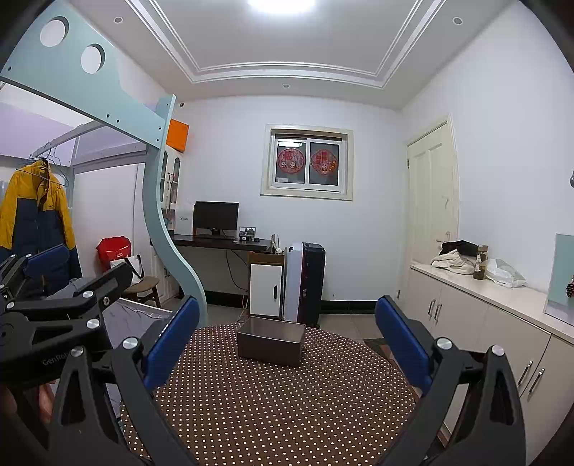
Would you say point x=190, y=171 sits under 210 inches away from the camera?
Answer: Yes
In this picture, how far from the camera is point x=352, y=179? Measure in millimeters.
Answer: Roughly 2402 millimeters
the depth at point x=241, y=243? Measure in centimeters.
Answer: Roughly 202.5 centimeters
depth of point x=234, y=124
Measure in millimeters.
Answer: Roughly 2380 millimeters
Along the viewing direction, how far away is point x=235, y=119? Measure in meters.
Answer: Roughly 2.376 meters
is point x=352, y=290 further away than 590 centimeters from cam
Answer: No
